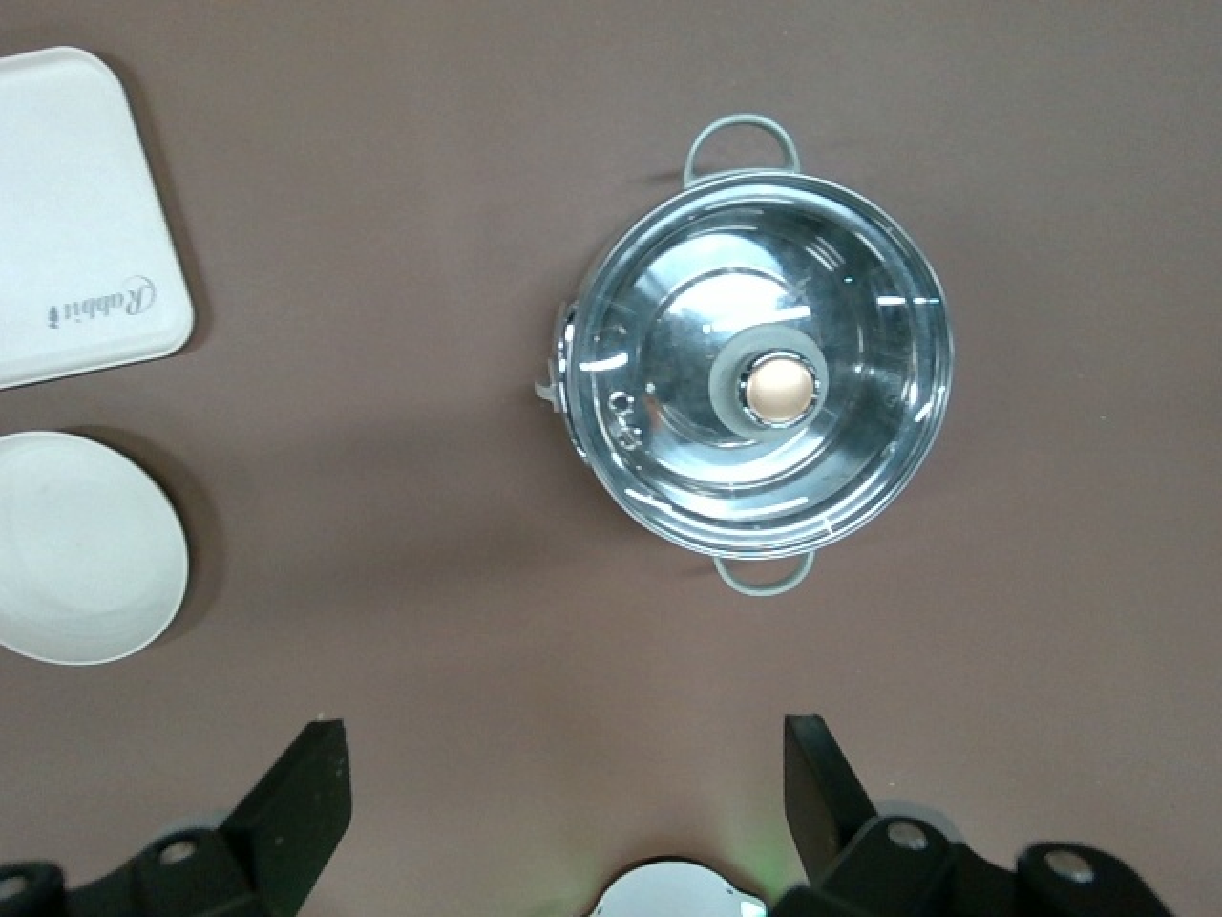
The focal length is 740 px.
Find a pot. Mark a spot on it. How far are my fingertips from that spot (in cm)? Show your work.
Where the fingertips would meet: at (566, 730), depth ≈ 16.4 cm
Pot: at (749, 383), depth ≈ 41.2 cm
Forward = object depth - fingertip depth = 41.2 - 16.4 = 24.8 cm
Right of the fingertips ≈ 8.5 cm
Down from the fingertips ≈ -10.3 cm
Straight-line distance = sqrt(forward^2 + right^2 + down^2) = sqrt(24.8^2 + 8.5^2 + (-10.3)^2) = 28.2 cm
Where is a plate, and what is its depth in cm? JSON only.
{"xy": [96, 564], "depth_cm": 61.2}
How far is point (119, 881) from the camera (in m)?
0.101
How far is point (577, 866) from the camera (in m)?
0.695
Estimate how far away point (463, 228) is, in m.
0.561
